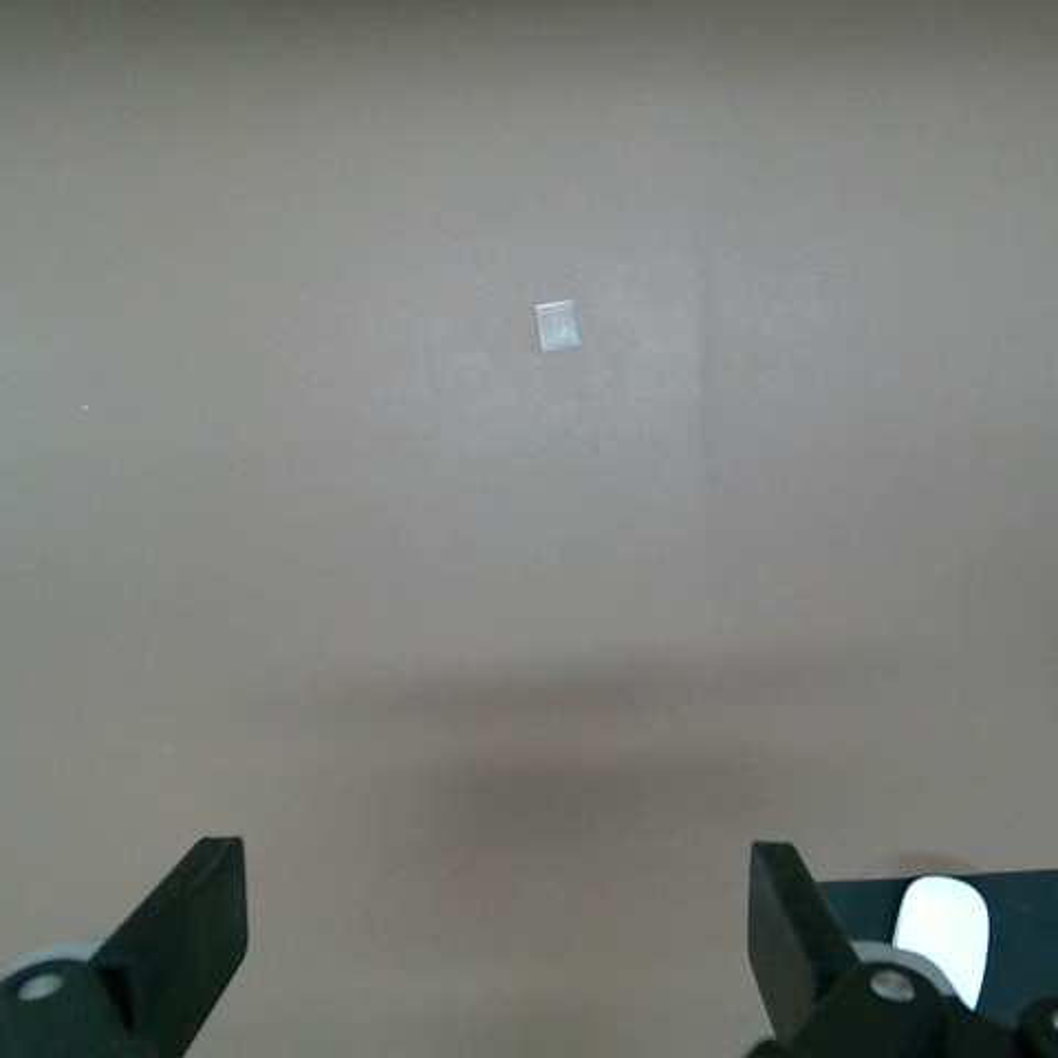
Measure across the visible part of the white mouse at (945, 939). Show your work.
True size ≈ 6.0 cm
Edge pixels: (895, 930), (986, 948)
Size in the image = sqrt((986 - 895)^2 + (948 - 930)^2) = 93 px
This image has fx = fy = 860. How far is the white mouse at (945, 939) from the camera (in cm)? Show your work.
Depth = focal length * true size / size in the image = 860 * 6.0 / 93 = 55.5 cm
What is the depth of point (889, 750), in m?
0.562
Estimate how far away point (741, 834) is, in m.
0.570
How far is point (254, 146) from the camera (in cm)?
55.5
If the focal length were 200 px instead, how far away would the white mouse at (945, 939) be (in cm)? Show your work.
Depth = focal length * true size / size in the image = 200 * 6.0 / 93 = 12.9 cm
